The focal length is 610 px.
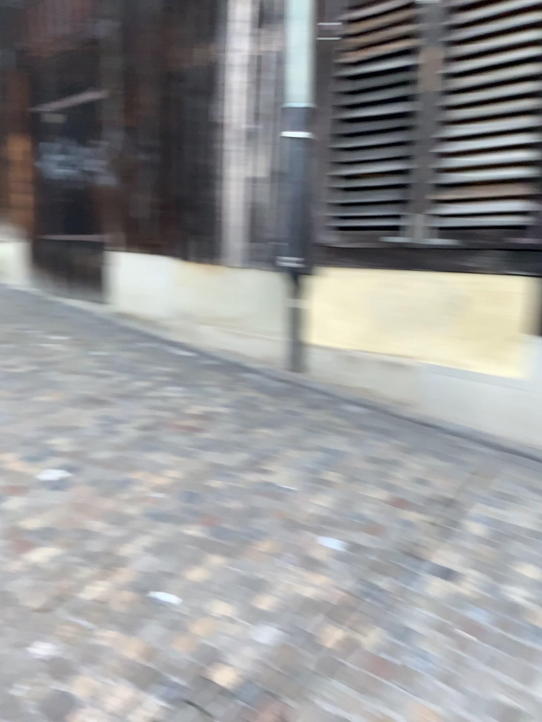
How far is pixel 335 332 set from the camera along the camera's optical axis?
14.8ft

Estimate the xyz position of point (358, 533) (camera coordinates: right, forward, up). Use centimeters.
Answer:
(37, 257, -76)

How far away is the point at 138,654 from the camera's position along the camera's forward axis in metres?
1.81

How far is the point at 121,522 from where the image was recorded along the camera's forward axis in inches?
98.3

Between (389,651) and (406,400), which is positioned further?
(406,400)

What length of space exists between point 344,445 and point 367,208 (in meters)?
1.69

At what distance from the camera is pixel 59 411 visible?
3615 millimetres

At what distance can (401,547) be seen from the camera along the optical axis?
2480 millimetres

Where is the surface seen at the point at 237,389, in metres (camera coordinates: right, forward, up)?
(-0.23, 4.34, -0.26)

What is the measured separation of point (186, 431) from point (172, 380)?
3.10 ft

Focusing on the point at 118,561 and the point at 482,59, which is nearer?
the point at 118,561

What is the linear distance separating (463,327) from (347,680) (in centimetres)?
254

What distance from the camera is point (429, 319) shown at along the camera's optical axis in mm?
3984

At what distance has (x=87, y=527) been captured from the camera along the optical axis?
2434 millimetres

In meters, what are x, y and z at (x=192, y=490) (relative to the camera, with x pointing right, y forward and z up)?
(-0.36, 2.82, -0.64)

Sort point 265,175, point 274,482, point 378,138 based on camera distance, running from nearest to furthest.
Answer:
point 274,482 < point 378,138 < point 265,175

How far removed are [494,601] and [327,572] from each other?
600mm

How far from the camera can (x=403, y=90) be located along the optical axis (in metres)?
3.95

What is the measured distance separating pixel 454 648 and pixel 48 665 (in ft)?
4.06

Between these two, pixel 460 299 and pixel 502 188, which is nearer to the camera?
pixel 502 188

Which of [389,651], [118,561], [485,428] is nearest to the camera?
[389,651]

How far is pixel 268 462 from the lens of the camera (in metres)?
3.19

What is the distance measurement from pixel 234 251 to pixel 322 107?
131cm
